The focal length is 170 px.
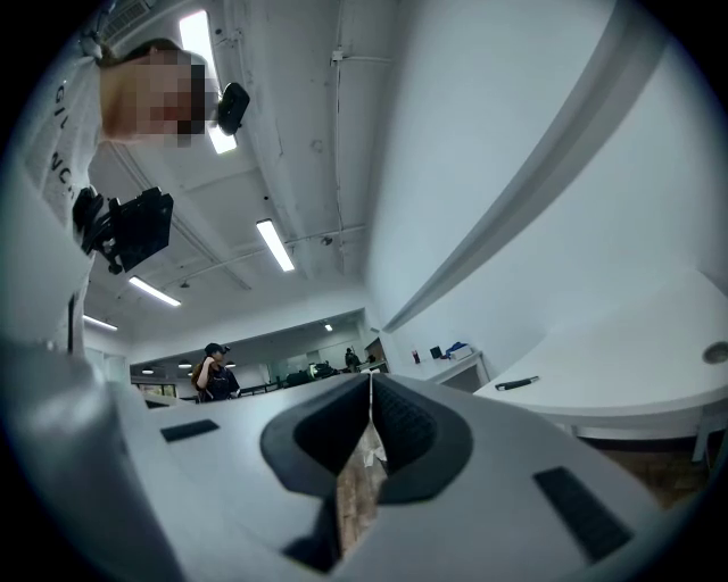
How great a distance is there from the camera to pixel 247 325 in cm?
349.8

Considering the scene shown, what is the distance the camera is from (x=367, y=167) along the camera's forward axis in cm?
197.9

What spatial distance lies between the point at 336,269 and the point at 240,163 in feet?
9.943

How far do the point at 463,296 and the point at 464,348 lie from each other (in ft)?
1.404

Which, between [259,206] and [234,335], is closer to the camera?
[259,206]

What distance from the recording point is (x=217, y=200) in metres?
1.884

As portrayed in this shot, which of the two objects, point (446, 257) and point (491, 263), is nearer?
point (491, 263)

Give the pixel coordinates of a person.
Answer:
(214, 372)

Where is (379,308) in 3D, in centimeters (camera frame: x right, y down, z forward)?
(23.2, 39.5, 338.2)

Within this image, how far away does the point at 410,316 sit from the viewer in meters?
2.445

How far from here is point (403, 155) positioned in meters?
1.264

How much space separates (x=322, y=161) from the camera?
6.341ft

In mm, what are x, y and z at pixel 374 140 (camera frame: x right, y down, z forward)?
(83, -1741, 1644)

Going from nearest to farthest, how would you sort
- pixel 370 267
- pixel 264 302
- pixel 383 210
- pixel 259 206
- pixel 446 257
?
1. pixel 446 257
2. pixel 383 210
3. pixel 259 206
4. pixel 370 267
5. pixel 264 302

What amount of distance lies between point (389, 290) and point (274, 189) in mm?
2134

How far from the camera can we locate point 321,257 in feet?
12.042

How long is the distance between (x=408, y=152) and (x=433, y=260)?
92.9 cm

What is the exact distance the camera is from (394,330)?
337.0cm
